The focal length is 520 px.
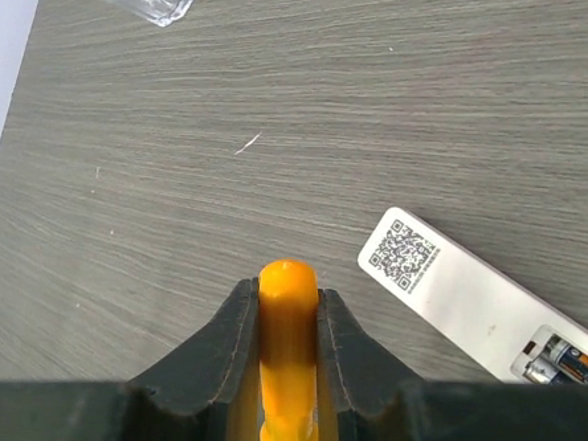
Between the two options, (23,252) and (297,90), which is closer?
(297,90)

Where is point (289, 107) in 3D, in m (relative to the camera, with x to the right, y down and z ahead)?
(-0.003, -0.072, 0.335)

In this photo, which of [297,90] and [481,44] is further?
[297,90]

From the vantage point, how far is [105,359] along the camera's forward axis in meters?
0.41

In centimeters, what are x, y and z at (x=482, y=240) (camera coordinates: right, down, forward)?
(8.8, 0.9, 24.1)

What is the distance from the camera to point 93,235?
452mm

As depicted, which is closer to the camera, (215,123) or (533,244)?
(533,244)

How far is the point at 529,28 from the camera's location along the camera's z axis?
24.7cm

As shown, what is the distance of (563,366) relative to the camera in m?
0.19

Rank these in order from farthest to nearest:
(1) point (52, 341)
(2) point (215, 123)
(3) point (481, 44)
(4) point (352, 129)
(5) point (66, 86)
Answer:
(5) point (66, 86)
(1) point (52, 341)
(2) point (215, 123)
(4) point (352, 129)
(3) point (481, 44)

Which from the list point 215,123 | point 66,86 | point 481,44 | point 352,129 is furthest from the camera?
point 66,86

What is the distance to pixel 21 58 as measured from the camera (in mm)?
624

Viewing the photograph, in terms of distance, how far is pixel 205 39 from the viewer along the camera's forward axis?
0.40 m

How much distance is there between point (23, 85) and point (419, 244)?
1.809 feet

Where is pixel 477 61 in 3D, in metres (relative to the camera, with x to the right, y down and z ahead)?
(0.092, -0.080, 0.260)

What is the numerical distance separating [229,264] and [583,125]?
216 millimetres

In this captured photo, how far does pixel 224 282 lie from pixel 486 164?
0.589 feet

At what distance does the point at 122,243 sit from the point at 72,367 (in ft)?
0.38

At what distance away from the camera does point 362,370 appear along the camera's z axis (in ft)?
0.28

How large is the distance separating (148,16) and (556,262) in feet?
1.19

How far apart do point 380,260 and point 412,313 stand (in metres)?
0.03

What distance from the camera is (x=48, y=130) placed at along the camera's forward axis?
54.5 cm

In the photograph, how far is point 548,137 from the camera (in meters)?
0.23
